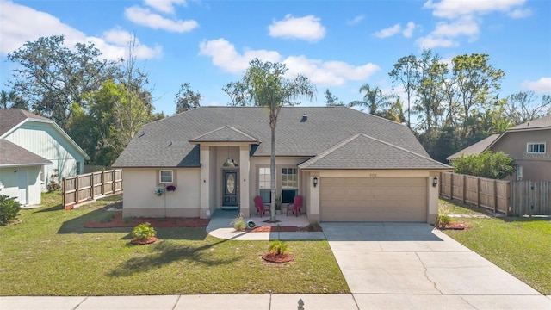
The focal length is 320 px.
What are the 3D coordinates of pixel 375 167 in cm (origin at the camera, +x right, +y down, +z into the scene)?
(404, 50, 1276)

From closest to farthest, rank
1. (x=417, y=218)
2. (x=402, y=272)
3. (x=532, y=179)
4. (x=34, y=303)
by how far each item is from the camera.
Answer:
1. (x=34, y=303)
2. (x=402, y=272)
3. (x=417, y=218)
4. (x=532, y=179)

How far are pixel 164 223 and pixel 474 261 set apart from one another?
436 inches

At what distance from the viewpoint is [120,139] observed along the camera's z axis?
24.4 m

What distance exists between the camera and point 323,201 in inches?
523

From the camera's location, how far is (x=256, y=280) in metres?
7.53

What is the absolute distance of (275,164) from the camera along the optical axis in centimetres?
1363

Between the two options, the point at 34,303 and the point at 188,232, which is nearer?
the point at 34,303

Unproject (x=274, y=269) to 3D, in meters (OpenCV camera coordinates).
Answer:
(-0.03, 2.96, 8.16)

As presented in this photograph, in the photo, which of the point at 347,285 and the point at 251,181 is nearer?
the point at 347,285

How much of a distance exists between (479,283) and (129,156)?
13.9m

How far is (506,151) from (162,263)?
79.0 ft

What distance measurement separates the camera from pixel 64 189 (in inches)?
639

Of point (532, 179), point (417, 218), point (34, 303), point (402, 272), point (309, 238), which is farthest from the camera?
point (532, 179)

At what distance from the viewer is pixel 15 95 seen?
39562 mm

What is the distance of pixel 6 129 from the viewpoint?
19438 millimetres

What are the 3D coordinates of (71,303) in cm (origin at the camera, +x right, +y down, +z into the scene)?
(-417, 304, 649)

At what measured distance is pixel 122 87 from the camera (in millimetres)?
26203

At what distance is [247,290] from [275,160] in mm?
8512

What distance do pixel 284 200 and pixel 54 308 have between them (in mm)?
10209

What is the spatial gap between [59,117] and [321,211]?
41.1 m

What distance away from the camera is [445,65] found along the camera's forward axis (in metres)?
36.3

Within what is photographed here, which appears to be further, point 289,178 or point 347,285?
point 289,178
